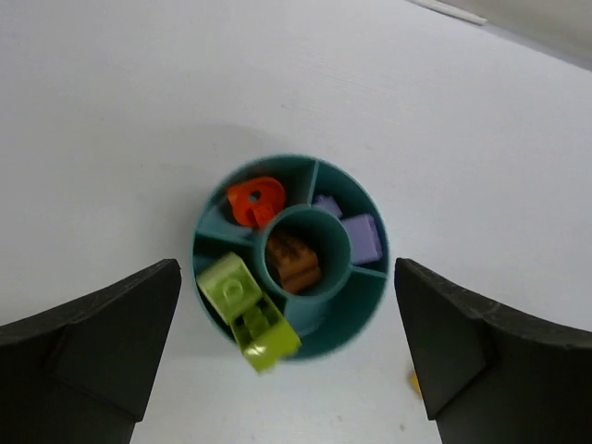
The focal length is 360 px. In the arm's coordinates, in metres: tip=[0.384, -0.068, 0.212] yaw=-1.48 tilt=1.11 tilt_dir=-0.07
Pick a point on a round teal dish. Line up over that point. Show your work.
Round teal dish: at (331, 310)
Going straight down, the gripper lands at: (243, 279)
Offset right in the image ≈ 0.088 m
Offset up in the image ≈ -0.023 m
Image right, in the arm's axes = (cos(yaw), sin(yaw)) = (cos(-1.48), sin(-1.48)) = (0.091, -0.996)
Image up, in the arm's axes = (-sin(yaw), cos(yaw)) = (0.996, 0.091)
Move = offset right * image right + offset up * image up = 0.088 * (0.091, -0.996) + (-0.023) * (0.996, 0.091) = (-0.015, -0.090) m
Goal = tip + move = (0.384, -0.068) + (-0.015, -0.090) = (0.369, -0.158) m
Distance to move = sqrt((-0.015)^2 + (-0.090)^2) = 0.091 m
Lined up already (within 0.02 m)? 0.091 >= 0.02, so no
